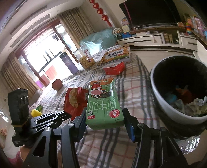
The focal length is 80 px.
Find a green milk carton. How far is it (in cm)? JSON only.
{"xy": [103, 103], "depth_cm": 10.4}
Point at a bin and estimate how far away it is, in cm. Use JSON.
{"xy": [159, 98], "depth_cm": 11.0}
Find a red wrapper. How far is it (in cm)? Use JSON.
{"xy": [76, 102], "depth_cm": 15.1}
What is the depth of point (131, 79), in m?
0.19
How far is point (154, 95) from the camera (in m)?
0.13
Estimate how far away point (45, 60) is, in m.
2.40
